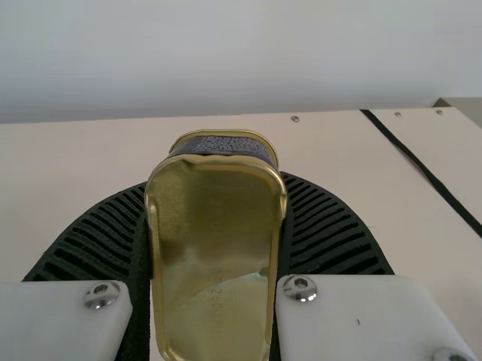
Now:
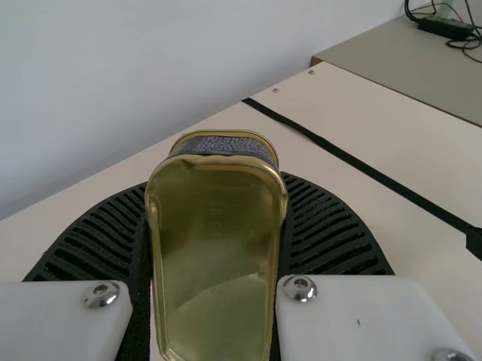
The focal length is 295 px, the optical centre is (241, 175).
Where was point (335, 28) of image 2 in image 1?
[479, 78]
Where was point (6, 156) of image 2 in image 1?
[129, 65]
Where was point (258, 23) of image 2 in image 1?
[412, 38]
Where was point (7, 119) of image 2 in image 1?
[148, 29]
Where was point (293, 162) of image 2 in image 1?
[403, 193]
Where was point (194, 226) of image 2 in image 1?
moved
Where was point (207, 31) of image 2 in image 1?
[363, 23]
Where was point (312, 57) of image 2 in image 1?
[440, 99]
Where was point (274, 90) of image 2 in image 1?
[396, 113]
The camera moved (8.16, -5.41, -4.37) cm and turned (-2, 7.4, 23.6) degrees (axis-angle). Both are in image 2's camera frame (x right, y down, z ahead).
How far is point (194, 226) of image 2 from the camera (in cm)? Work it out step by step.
Same point in image 1: it moved, so can't triangulate
Estimated depth ≈ 10.1 cm
